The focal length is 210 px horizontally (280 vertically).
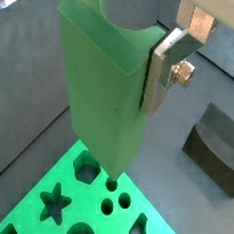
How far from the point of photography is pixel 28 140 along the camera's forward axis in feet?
1.46

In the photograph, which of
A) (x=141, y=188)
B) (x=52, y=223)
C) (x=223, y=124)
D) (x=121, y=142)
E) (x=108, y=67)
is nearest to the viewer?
(x=108, y=67)

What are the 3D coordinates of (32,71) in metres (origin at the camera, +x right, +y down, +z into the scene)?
(-0.173, -0.070, 0.413)

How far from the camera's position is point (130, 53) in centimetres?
10.8

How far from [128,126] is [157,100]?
2.3 centimetres

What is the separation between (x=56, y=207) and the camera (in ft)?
1.28

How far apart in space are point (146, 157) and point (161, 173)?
0.04m

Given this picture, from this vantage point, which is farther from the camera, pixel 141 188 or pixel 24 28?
pixel 141 188

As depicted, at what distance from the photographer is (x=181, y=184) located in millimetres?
440

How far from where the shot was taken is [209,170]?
1.443 feet

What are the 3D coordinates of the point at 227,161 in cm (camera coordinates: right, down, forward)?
(23.9, 7.2, 46.6)

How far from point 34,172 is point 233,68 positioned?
0.54 meters

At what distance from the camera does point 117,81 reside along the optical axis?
0.359 feet

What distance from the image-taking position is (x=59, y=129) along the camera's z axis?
47.7cm

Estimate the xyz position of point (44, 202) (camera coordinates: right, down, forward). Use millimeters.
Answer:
(-133, 119, 377)

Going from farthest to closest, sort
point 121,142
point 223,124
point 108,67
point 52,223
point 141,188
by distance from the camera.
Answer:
point 223,124 → point 141,188 → point 52,223 → point 121,142 → point 108,67

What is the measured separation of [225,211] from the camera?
422mm

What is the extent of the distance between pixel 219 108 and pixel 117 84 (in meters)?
0.50

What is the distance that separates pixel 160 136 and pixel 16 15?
1.144 ft

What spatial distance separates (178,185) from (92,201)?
0.612 ft

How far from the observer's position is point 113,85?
11.3 cm

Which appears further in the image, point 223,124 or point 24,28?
point 223,124

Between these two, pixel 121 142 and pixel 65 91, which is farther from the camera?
pixel 65 91
